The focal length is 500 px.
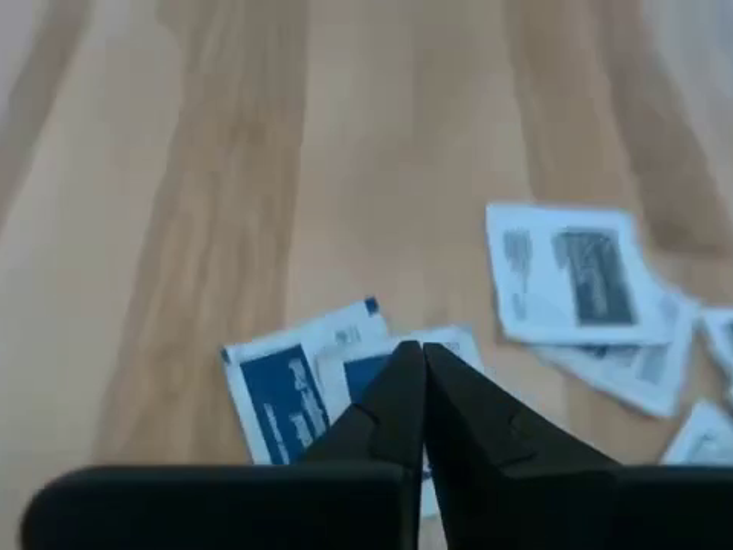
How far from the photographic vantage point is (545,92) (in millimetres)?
213

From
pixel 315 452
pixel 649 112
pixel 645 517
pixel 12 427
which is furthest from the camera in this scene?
pixel 649 112

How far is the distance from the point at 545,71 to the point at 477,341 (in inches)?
5.37

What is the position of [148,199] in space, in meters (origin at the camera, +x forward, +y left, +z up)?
(0.169, 0.074, 0.026)

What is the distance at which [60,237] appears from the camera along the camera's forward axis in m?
0.159

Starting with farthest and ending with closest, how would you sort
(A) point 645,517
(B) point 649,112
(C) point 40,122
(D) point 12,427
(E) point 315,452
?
(B) point 649,112
(C) point 40,122
(D) point 12,427
(E) point 315,452
(A) point 645,517

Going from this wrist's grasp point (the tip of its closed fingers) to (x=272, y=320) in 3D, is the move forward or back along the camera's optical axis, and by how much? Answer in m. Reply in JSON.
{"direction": "forward", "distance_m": 0.045}

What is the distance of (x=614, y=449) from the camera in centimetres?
14.5

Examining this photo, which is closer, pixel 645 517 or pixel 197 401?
pixel 645 517

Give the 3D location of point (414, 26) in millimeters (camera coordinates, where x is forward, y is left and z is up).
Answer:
(224, -22, 113)

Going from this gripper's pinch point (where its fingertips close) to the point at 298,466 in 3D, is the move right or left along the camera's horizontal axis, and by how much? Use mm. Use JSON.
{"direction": "left", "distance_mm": 17}

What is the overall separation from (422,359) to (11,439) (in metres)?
0.114

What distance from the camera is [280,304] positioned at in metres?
0.156

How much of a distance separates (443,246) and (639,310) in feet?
0.229

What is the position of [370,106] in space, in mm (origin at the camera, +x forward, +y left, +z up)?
(199, -2, 68)

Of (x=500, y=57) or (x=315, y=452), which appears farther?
(x=500, y=57)

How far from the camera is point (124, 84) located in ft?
0.626

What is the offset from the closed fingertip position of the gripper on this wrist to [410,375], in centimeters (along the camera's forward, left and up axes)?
(-2.2, 0.5, 0.1)

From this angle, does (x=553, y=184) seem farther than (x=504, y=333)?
Yes

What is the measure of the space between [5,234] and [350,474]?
16.9cm

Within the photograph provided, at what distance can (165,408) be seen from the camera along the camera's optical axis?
13.8 centimetres

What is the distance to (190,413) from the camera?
5.45 inches

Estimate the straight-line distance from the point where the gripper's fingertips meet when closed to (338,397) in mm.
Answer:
44

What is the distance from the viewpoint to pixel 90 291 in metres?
0.152

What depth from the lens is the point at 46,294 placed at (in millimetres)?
150

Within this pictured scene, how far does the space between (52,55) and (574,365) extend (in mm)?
224
